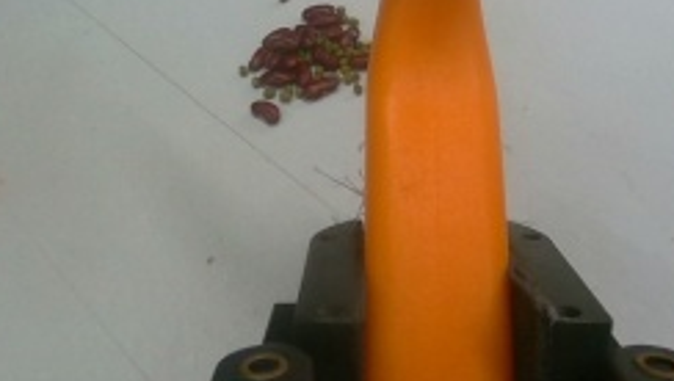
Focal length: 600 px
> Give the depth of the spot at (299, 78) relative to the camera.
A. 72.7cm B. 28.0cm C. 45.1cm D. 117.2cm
B. 28.0cm
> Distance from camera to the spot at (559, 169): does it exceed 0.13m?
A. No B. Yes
B. Yes
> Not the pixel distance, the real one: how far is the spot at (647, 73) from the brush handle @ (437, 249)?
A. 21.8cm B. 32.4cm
A. 21.8cm
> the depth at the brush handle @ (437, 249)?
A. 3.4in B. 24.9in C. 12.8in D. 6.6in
A. 3.4in
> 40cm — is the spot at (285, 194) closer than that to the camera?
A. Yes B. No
A. Yes
